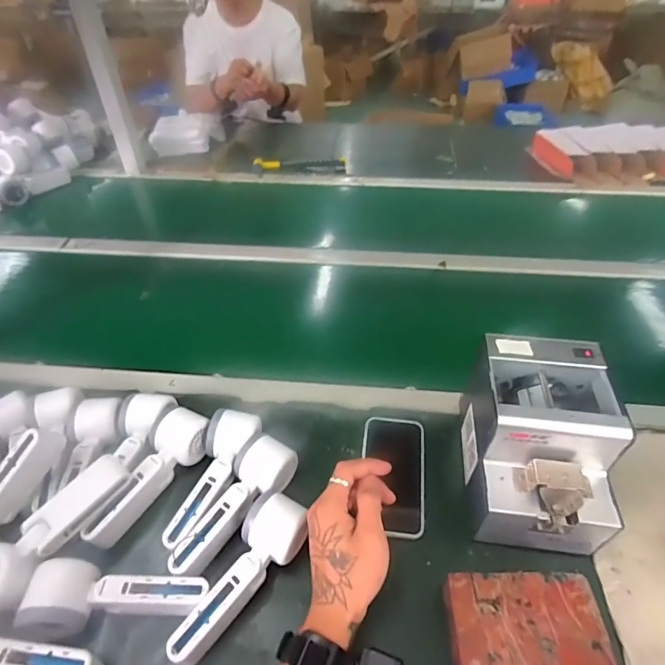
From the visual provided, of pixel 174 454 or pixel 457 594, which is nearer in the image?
pixel 457 594

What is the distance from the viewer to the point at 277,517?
44.2 centimetres

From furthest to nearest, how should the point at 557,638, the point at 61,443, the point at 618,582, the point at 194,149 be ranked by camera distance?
the point at 194,149 → the point at 61,443 → the point at 618,582 → the point at 557,638

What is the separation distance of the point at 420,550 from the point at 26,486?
1.399 ft

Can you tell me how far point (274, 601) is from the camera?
436 mm

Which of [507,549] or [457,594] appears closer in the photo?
[457,594]

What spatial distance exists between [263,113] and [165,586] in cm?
147.3

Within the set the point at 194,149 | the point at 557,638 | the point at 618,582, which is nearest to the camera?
the point at 557,638

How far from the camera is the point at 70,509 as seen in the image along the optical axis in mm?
444

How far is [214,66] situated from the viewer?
4.868 ft

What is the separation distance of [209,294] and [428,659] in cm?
67.5

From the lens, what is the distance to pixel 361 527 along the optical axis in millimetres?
397

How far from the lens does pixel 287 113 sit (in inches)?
58.31

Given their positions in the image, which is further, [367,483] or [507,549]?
[507,549]

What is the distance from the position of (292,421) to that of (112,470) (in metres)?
0.212

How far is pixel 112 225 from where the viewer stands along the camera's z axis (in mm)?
1249

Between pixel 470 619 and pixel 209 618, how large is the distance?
230mm

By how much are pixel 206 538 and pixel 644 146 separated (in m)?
1.311

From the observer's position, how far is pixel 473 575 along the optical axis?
0.416m

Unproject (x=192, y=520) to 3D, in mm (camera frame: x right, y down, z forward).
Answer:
(-145, 195, 459)

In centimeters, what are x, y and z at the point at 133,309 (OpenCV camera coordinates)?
(-35.3, -4.1, 78.4)

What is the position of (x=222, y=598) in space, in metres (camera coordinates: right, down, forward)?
(-0.100, 0.243, 0.404)

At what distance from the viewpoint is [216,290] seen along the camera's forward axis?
870 mm
